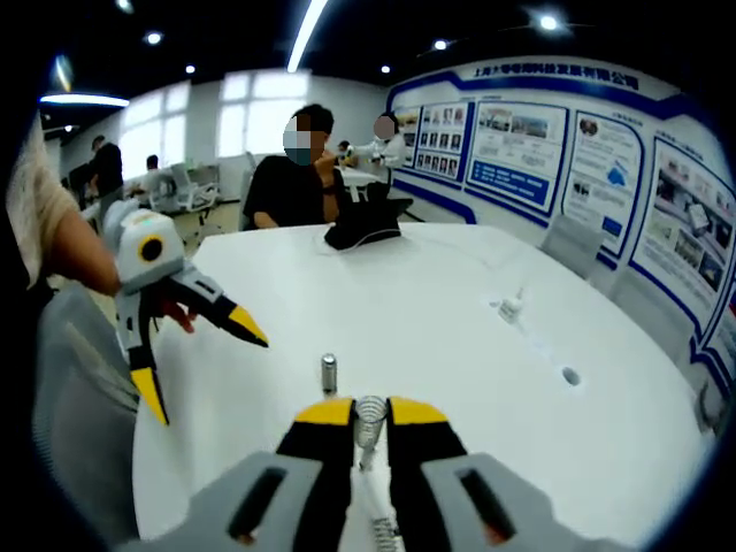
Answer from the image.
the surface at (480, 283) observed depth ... 19.8 in
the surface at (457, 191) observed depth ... 105.5 in
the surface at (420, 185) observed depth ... 131.7 in
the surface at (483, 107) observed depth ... 76.1 in
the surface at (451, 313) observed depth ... 15.5 in
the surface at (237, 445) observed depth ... 6.6 in
